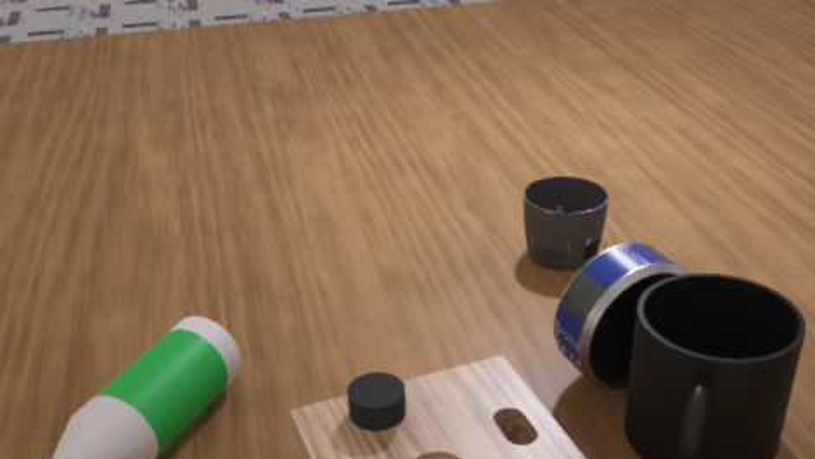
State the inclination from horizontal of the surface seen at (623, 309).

90 deg

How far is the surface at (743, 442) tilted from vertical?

0 deg

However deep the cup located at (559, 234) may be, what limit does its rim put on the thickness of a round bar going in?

6.0 centimeters

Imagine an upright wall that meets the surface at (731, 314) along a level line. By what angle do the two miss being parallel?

0 deg

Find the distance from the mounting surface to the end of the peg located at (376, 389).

1.5 centimeters

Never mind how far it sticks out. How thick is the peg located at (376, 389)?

3.0 centimeters

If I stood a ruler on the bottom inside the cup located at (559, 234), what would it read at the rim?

4.2 centimeters

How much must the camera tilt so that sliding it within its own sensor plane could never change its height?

62 deg

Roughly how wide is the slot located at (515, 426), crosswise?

1.7 centimeters

